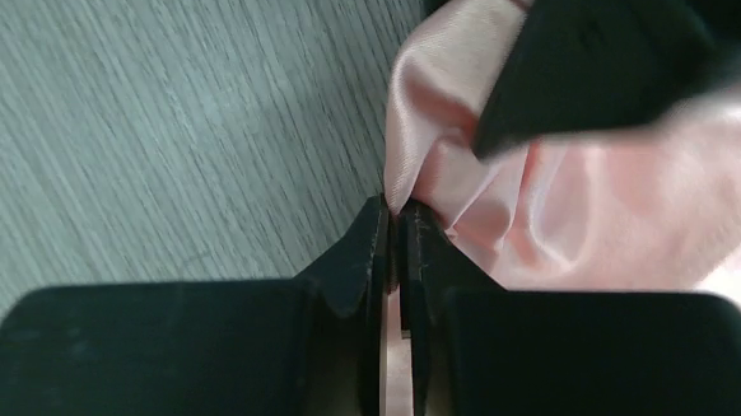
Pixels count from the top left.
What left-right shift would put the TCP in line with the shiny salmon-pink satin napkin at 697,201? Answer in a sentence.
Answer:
With respect to the gripper tips, the lateral displacement of the shiny salmon-pink satin napkin at 697,201 is 93 millimeters right.
